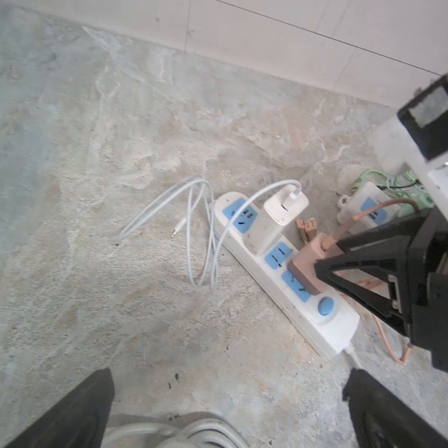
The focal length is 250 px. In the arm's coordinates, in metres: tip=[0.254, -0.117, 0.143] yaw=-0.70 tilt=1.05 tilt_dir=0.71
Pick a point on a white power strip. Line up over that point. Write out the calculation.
White power strip: pixel (322, 316)
Where the gripper would land: (181, 396)
Offset right in the image ≈ 0.130 m
Offset up in the image ≈ 0.062 m
Image right, in the arm's axes = (cos(yaw), sin(yaw)) = (cos(-0.70), sin(-0.70)) = (0.765, -0.644)
Image up, in the arm's axes = (-sin(yaw), cos(yaw)) = (0.644, 0.765)
Move = offset right × image right + offset up × image up = 0.130 × (0.765, -0.644) + 0.062 × (0.644, 0.765) = (0.139, -0.036) m
Target = tip + move = (0.254, -0.117) + (0.139, -0.036) = (0.393, -0.153) m
Distance to move = √(0.139² + (-0.036)²) = 0.144 m
Lined up to begin with (within 0.02 m)? 0.144 ≥ 0.02, so no
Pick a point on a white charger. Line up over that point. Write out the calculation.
White charger: pixel (283, 207)
Where the gripper would land: (181, 396)
Offset right in the image ≈ 0.065 m
Offset up in the image ≈ 0.129 m
Image right, in the arm's axes = (cos(yaw), sin(yaw)) = (cos(-0.70), sin(-0.70)) = (0.765, -0.644)
Image up, in the arm's axes = (-sin(yaw), cos(yaw)) = (0.644, 0.765)
Move = offset right × image right + offset up × image up = 0.065 × (0.765, -0.644) + 0.129 × (0.644, 0.765) = (0.133, 0.057) m
Target = tip + move = (0.254, -0.117) + (0.133, 0.057) = (0.387, -0.060) m
Distance to move = √(0.133² + 0.057²) = 0.145 m
Lined up to begin with (within 0.02 m)? 0.145 ≥ 0.02, so no
